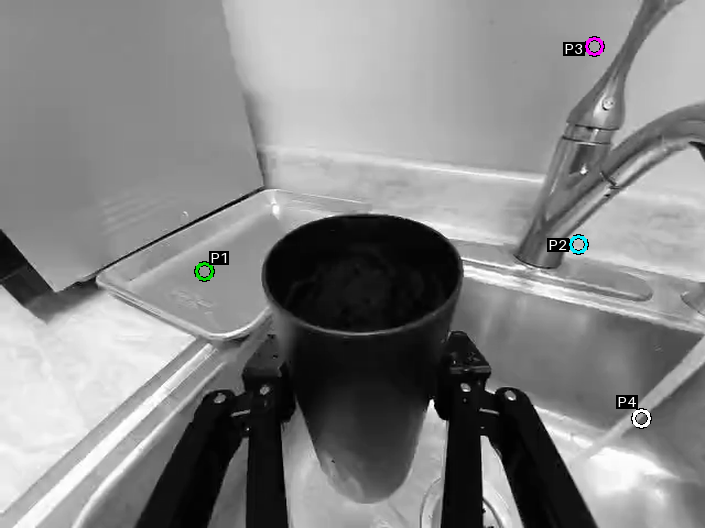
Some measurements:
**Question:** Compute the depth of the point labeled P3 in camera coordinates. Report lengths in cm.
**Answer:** 28.8 cm, roughly.

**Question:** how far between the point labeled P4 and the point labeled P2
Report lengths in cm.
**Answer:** ~24.3 cm

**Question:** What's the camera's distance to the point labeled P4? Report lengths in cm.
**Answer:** About 32.9 cm from the camera.

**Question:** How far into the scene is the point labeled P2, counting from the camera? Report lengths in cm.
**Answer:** Somewhere near 38.3 cm.

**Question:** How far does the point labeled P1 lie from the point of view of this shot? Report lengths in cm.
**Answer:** Estimated at 36.2 cm.

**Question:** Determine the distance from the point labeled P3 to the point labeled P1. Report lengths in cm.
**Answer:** It comes to 55.5 cm.

